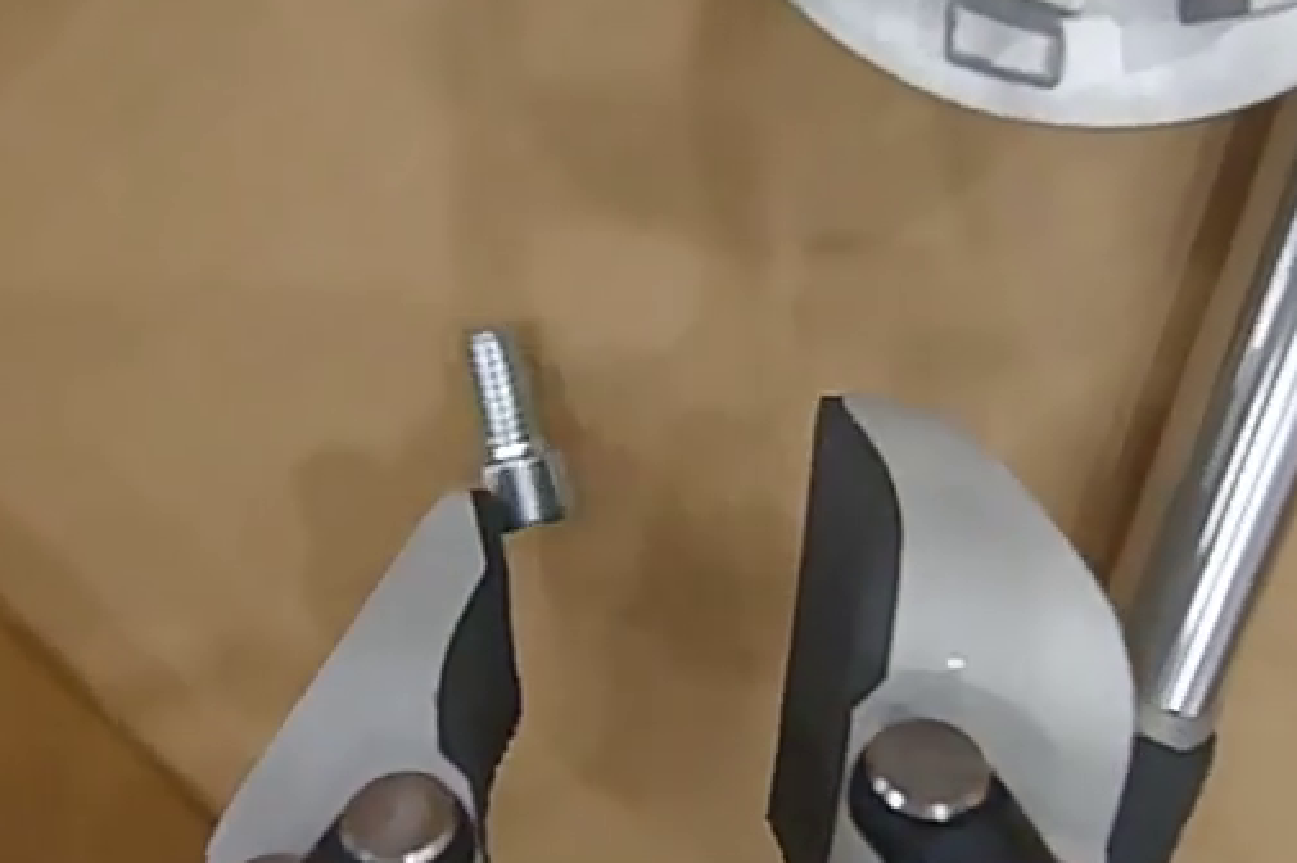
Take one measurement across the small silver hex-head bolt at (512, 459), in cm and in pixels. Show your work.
True size ≈ 2.3 cm
Edges: (481, 332), (530, 529)
Apparent size = √((530 − 481)² + (529 − 332)²) = 203 px
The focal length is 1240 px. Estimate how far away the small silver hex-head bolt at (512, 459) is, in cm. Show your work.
Depth = focal length × true size / apparent size = 1240 × 2.3 / 203 = 14.0 cm
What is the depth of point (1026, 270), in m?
0.140
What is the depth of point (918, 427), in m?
0.114
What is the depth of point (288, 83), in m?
0.136
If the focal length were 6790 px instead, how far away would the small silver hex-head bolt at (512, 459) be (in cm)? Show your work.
Depth = focal length × true size / apparent size = 6790 × 2.3 / 203 = 76.9 cm
